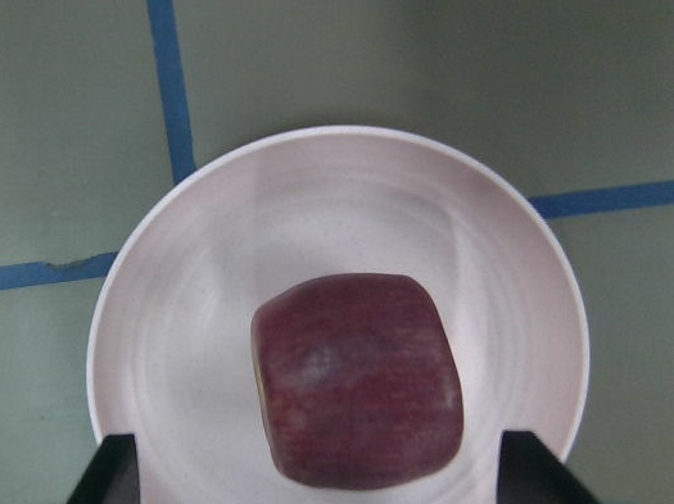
gripper aperture needed for the apple?
1. 3 centimeters
2. 11 centimeters
3. 6 centimeters
3.
